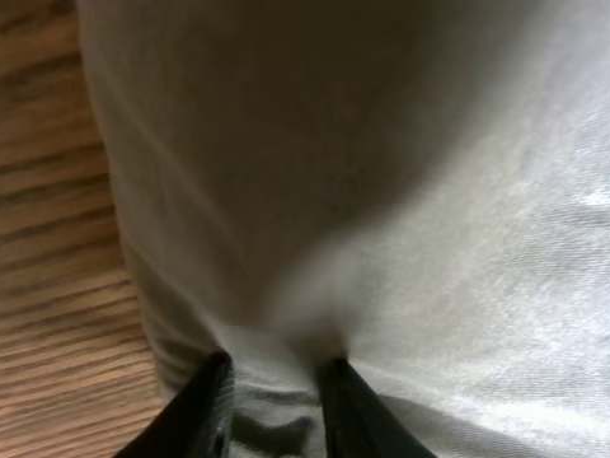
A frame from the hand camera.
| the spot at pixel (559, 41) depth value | 6.8 cm |
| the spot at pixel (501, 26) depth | 6.5 cm |
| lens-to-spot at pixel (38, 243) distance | 7.1 cm |
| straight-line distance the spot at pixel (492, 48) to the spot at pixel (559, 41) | 1.1 cm |
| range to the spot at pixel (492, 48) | 6.7 cm |
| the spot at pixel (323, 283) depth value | 8.6 cm |
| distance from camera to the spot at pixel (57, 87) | 5.8 cm |
